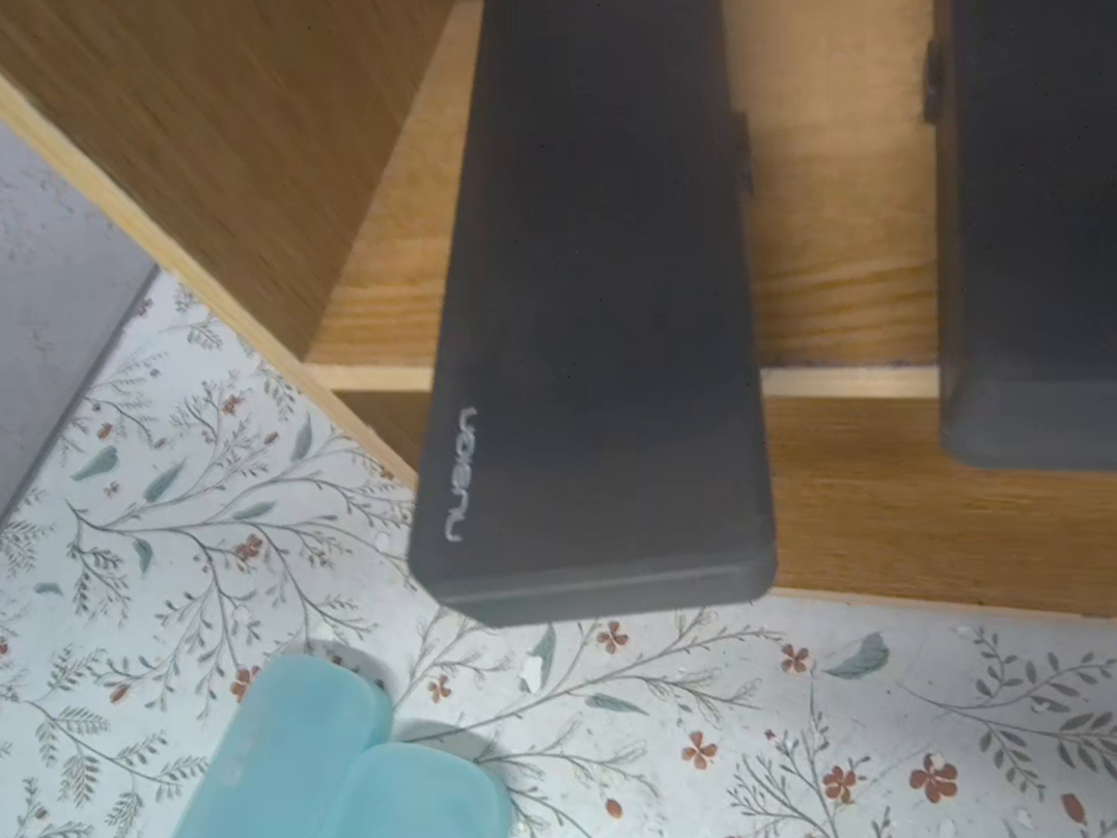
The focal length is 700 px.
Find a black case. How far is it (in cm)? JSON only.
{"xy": [595, 478], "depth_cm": 13.3}
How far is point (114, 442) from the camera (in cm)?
47.3
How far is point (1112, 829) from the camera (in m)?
0.257
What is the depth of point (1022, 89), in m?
0.141
